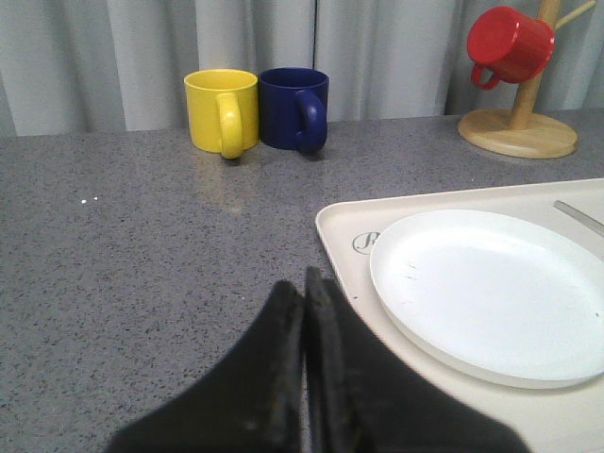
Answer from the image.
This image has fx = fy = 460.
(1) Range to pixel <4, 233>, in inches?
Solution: 16.5in
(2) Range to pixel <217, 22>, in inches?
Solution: 22.6in
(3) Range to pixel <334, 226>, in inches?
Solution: 17.2in
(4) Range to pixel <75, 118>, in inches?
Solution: 24.3in
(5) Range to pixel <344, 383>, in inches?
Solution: 2.8in
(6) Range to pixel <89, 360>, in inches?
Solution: 11.8in
